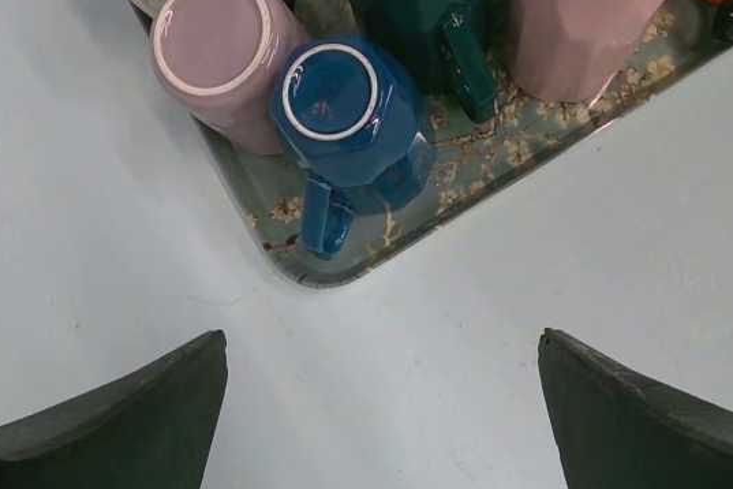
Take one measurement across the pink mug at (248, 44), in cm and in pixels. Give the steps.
Real size: about 8.0 cm
Endpoints: (191, 113), (283, 3)
Size in pixels = sqrt((283 - 191)^2 + (113 - 3)^2) = 143 px
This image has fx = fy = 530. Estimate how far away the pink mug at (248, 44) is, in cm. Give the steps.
Distance = focal length * real size / size in pixels = 530 * 8.0 / 143 = 29.7 cm
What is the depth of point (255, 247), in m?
0.377
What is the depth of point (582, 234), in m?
0.341
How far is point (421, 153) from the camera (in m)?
0.305
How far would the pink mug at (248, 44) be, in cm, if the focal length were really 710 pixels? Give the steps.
Distance = focal length * real size / size in pixels = 710 * 8.0 / 143 = 39.7 cm
